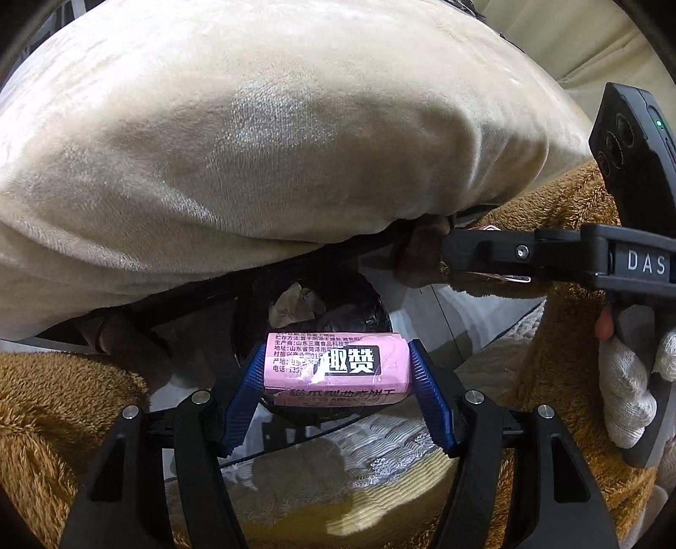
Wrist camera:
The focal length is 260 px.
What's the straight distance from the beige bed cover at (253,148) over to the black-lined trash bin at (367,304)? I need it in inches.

14.5 inches

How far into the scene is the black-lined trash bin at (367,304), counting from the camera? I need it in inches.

17.4 inches

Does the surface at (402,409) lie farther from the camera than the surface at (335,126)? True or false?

true

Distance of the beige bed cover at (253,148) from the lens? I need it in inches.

3.8 inches

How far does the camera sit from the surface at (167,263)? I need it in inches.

5.0 inches

